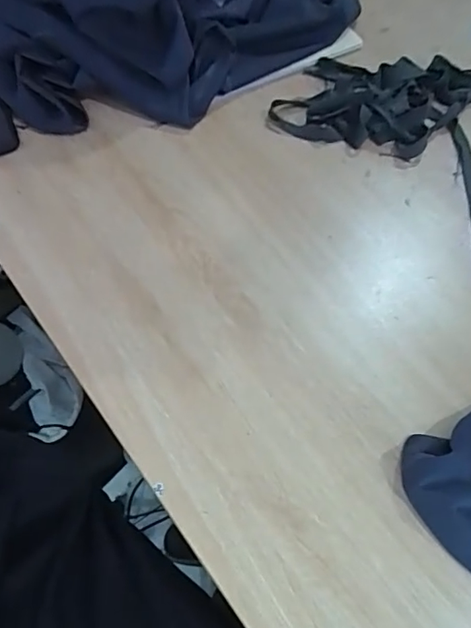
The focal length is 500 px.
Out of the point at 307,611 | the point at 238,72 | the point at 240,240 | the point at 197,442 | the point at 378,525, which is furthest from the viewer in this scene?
the point at 238,72

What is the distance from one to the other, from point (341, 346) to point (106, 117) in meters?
0.407

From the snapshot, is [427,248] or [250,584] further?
[427,248]

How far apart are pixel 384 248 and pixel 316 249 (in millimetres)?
70

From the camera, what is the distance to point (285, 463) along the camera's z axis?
1.342 feet

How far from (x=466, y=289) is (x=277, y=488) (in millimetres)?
276

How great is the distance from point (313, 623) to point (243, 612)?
0.173ft

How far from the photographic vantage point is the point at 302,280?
0.512m

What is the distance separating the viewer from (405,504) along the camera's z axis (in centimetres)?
39.0

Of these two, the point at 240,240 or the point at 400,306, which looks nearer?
the point at 400,306

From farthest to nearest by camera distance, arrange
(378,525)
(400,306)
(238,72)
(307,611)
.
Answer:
(238,72)
(400,306)
(378,525)
(307,611)

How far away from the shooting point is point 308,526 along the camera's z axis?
37.9 centimetres

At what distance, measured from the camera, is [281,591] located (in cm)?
35.3

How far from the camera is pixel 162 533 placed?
0.378 meters

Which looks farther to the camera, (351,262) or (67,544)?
(351,262)

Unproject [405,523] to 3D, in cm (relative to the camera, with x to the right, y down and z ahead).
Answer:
(13.6, 17.0, 38.1)

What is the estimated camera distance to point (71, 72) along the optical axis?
633mm

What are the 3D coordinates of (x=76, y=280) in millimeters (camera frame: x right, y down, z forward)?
(-160, -28, 515)

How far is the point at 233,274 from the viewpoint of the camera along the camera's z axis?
514 mm

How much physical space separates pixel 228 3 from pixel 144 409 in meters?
0.504

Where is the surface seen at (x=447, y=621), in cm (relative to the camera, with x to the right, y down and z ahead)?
(15.8, 23.0, 34.2)

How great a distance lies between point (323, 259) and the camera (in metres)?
0.530

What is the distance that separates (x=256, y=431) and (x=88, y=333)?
18.9 cm
